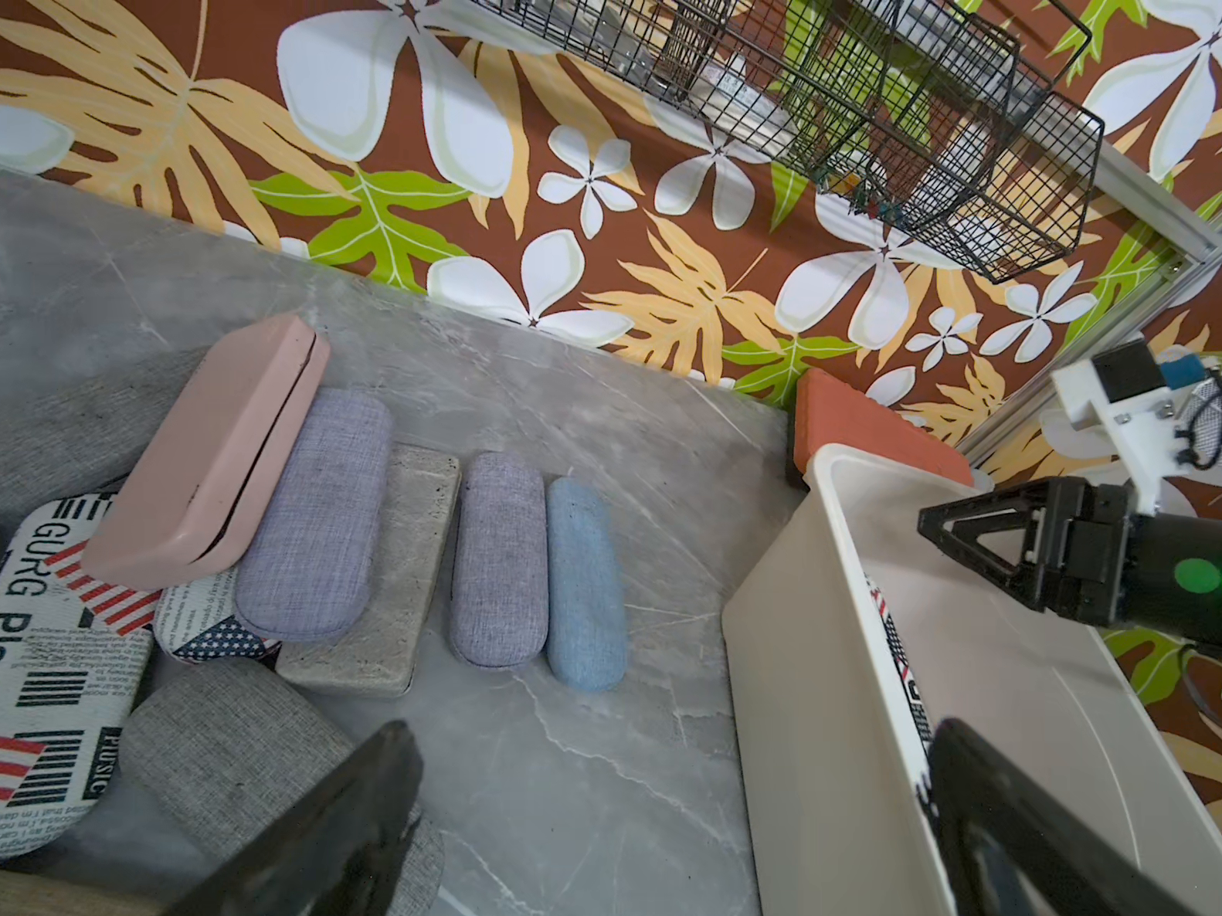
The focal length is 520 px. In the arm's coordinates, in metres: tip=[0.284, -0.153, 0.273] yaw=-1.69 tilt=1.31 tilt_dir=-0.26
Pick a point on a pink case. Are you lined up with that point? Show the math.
Pink case: pixel (177, 529)
Where the gripper would land if lowered vertically: below the image
Offset right in the image ≈ -0.167 m
Offset up in the image ≈ 0.122 m
Image right, in the arm's axes = (cos(yaw), sin(yaw)) = (cos(-1.69), sin(-1.69)) = (-0.119, -0.993)
Image up, in the arm's axes = (-sin(yaw), cos(yaw)) = (0.993, -0.119)
Move = offset right × image right + offset up × image up = -0.167 × (-0.119, -0.993) + 0.122 × (0.993, -0.119) = (0.141, 0.151) m
Goal = tip + move = (0.284, -0.153) + (0.141, 0.151) = (0.425, -0.002) m
Length of the move = √(0.141² + 0.151²) = 0.207 m
Lined up (within 0.02 m)? 0.207 ≥ 0.02, so no
